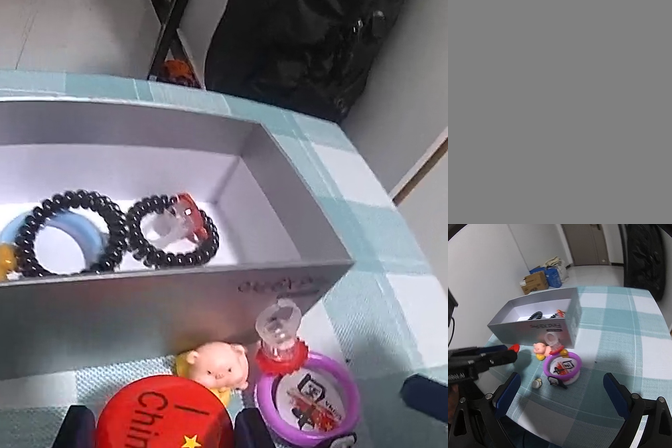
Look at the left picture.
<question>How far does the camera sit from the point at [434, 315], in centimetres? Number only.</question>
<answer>27.7</answer>
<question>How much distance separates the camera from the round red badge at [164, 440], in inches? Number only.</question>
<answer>4.1</answer>
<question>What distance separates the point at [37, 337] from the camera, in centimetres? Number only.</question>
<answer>11.5</answer>
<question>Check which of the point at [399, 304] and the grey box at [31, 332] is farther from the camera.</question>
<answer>point at [399, 304]</answer>
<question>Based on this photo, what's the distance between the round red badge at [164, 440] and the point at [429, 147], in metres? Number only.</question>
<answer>0.486</answer>
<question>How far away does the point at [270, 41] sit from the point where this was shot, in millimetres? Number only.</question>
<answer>521</answer>
